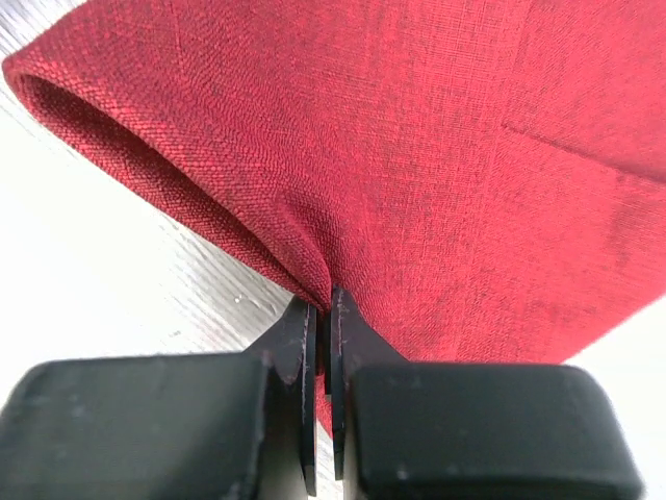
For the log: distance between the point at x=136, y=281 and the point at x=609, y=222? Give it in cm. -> ~20.0 cm
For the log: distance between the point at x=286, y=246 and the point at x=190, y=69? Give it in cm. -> ~5.3 cm
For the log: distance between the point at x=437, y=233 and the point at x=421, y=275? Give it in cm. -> ~1.8 cm
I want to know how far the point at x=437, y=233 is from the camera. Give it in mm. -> The camera is 168 mm from the point at x=437, y=233.
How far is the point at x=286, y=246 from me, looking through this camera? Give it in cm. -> The depth is 11.9 cm.
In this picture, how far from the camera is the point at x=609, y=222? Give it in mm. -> The camera is 181 mm from the point at x=609, y=222.
